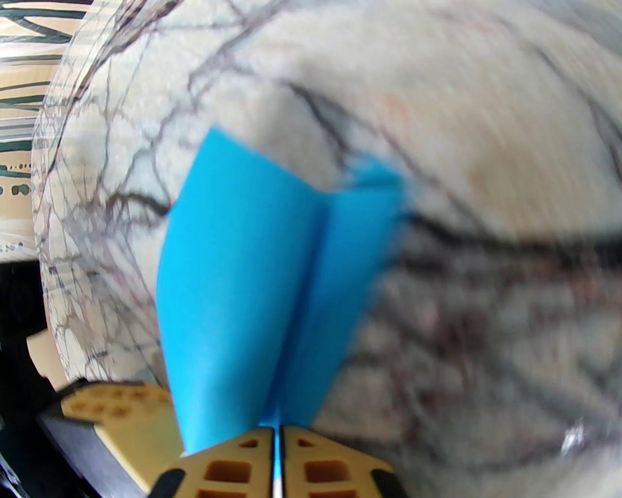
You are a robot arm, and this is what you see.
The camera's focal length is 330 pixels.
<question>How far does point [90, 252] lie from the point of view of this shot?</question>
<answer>7.6 in</answer>
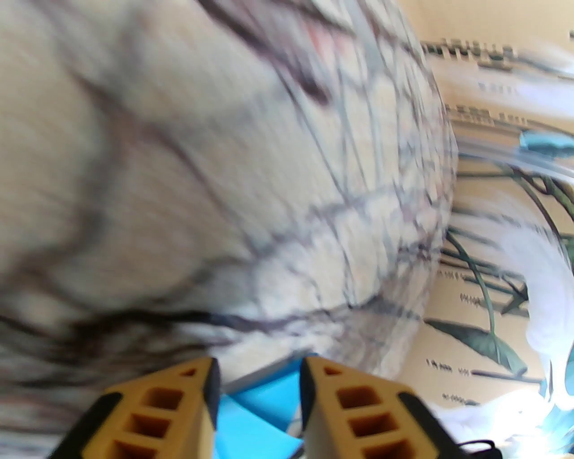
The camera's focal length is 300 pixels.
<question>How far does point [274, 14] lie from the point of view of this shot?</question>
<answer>3.1 in</answer>
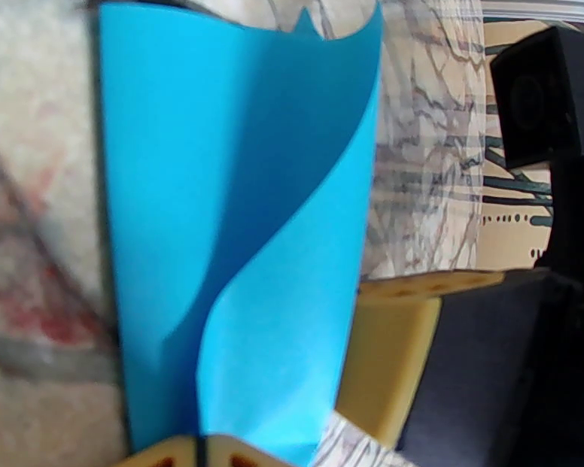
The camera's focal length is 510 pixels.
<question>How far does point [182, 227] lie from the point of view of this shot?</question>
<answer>3.1 in</answer>
